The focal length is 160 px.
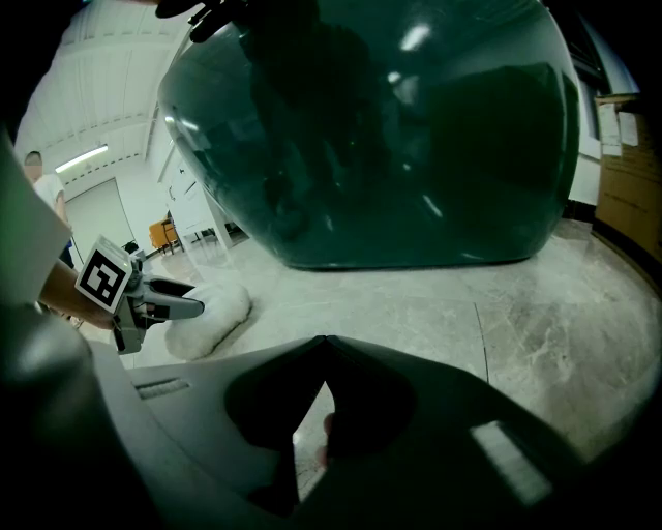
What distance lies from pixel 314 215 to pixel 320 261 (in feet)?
0.360

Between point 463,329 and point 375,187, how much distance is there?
0.218 metres

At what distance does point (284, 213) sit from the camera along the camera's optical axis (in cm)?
27.0

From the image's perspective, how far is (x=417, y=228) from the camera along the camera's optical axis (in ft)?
0.723

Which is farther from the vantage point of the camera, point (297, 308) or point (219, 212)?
point (219, 212)

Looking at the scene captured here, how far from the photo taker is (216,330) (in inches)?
8.63

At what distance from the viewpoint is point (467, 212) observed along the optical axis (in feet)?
0.582

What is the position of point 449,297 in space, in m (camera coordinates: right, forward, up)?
(0.184, 0.204, -0.053)

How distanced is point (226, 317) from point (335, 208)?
10.28 inches

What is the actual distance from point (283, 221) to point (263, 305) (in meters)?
0.172

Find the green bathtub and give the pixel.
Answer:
(393, 144)

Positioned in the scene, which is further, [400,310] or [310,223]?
[310,223]

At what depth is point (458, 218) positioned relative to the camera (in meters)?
0.188

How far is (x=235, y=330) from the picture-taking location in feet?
0.802

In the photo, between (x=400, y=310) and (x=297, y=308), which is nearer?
(x=400, y=310)

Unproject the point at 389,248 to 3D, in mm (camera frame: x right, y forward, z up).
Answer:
(104, 263, 24)

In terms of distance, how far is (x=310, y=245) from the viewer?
0.309 metres

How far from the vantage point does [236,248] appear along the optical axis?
75.4 cm
